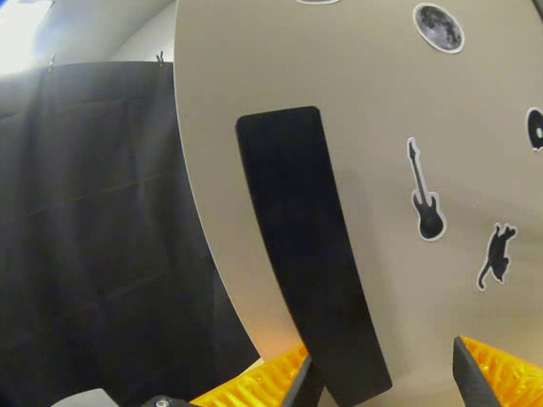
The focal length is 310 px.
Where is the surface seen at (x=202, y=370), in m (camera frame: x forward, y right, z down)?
(1.085, -0.341, 0.735)

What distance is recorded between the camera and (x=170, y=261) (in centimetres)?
111.8

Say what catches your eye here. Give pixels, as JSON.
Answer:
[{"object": "shoe cabinet door", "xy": [383, 174]}, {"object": "long black handle", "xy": [305, 250]}]

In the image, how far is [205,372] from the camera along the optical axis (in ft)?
3.572

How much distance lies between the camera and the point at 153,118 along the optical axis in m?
1.118

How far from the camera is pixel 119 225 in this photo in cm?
102.4

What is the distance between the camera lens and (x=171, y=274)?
111.4cm

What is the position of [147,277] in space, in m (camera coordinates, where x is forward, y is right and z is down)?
(1.060, -0.471, 0.287)

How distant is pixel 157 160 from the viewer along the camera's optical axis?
43.93 inches

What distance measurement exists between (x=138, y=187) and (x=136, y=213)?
0.333ft

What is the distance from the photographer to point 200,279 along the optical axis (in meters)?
1.175

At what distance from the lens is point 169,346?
1.044m
